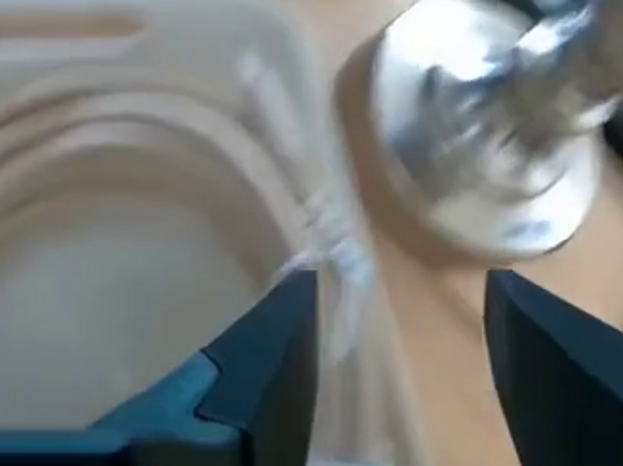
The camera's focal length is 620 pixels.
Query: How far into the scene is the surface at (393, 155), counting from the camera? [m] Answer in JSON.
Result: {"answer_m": 0.259}
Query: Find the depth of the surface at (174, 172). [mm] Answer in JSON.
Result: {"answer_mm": 182}
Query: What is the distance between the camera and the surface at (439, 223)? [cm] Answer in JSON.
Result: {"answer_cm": 25.7}
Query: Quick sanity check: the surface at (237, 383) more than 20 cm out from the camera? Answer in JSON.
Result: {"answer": false}
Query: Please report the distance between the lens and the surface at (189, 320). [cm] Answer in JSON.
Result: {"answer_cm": 20.1}
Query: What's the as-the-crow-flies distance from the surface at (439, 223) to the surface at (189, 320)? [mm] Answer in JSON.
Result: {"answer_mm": 112}
